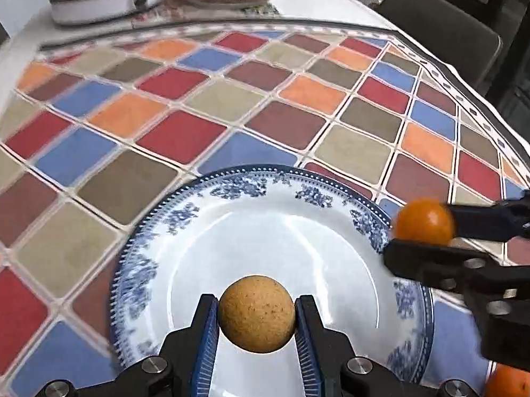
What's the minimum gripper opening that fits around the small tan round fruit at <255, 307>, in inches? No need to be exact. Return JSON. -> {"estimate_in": 1}
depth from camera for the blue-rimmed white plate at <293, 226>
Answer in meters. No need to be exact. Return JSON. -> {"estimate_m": 0.25}
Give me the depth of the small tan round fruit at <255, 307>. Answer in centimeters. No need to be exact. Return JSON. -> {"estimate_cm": 11}
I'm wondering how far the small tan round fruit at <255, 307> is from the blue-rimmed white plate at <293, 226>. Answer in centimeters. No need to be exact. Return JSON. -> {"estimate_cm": 14}
